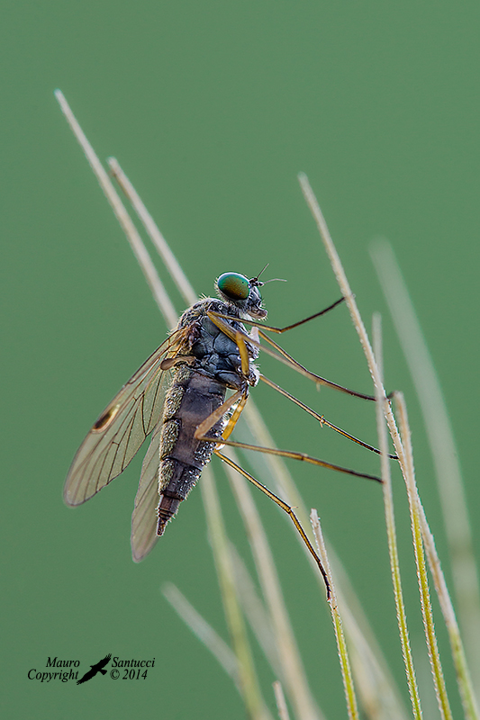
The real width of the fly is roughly 0.4 inches.
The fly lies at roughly 1.2 inches from the camera.
